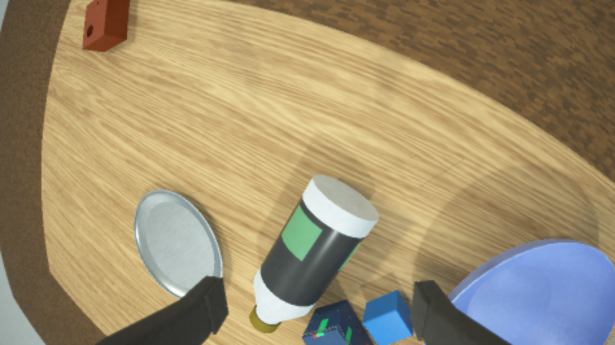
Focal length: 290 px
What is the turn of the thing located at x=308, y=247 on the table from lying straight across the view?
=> 59 degrees
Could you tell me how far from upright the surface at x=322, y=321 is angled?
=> 0 degrees
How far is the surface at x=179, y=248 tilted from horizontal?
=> 0 degrees
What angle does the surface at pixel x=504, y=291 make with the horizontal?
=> 0 degrees
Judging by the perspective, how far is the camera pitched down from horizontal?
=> 70 degrees
